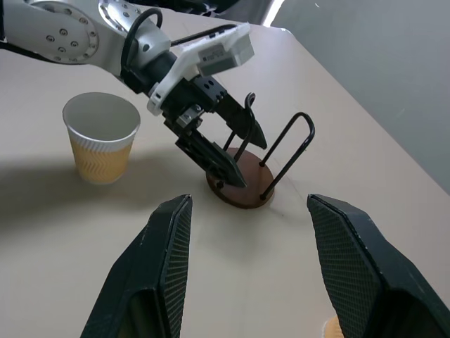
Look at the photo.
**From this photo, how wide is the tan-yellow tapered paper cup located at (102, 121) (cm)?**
Somewhere near 6.2 cm.

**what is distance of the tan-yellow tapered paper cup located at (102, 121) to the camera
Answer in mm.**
Maybe 320 mm.

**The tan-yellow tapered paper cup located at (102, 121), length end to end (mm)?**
close to 102 mm

